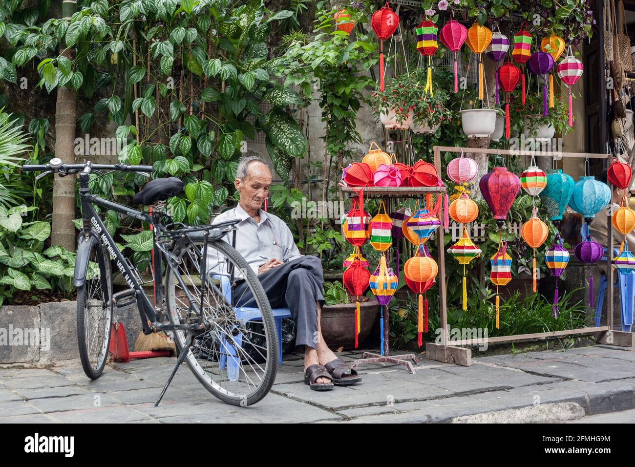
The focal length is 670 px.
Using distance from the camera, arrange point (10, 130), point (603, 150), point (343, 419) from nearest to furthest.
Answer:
point (343, 419) < point (10, 130) < point (603, 150)

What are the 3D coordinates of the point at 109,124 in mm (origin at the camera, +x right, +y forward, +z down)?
(-1825, 5906, -955)

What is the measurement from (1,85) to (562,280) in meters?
5.29

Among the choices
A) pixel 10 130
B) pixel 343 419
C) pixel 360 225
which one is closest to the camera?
pixel 343 419

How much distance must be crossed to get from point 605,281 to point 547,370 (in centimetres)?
157

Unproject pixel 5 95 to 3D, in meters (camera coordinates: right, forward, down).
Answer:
(-2.61, 5.62, -1.15)

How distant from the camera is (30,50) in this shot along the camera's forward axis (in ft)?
17.3

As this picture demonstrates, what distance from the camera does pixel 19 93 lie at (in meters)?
5.74

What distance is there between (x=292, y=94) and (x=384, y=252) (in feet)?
5.00

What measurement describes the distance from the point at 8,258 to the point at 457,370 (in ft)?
10.7

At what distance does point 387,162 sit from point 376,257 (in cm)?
126

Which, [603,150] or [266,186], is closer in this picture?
[266,186]

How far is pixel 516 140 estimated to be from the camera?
625 cm

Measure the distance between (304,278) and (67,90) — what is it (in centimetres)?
280

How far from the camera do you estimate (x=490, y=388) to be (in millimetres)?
3934

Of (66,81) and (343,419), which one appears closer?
(343,419)

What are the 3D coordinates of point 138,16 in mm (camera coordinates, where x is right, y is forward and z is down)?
(-1440, 5410, -1747)

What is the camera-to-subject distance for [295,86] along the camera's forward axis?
6.16 meters

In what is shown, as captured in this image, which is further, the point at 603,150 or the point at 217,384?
the point at 603,150

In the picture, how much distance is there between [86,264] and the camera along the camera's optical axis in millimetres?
4047

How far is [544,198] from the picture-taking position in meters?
5.30

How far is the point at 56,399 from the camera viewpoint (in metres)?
3.68

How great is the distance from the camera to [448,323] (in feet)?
17.1
